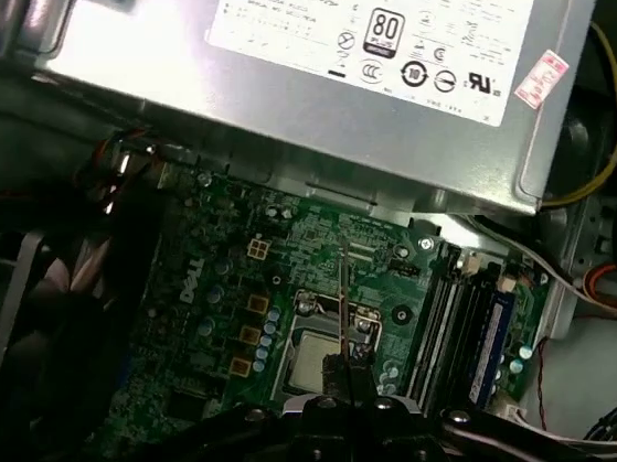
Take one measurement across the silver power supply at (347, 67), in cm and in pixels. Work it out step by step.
Physical size: about 13.6 cm
Edges: (42, 61), (574, 73)
Size in pixels = sqrt((574 - 42)^2 + (73 - 61)^2) = 532 px
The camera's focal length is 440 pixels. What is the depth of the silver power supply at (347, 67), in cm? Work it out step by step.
Depth = focal length * physical size / size in pixels = 440 * 13.6 / 532 = 11.2 cm
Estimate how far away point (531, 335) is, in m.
0.254
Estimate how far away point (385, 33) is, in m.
0.112
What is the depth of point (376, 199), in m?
0.250
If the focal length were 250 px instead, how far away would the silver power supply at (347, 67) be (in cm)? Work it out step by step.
Depth = focal length * physical size / size in pixels = 250 * 13.6 / 532 = 6.4 cm
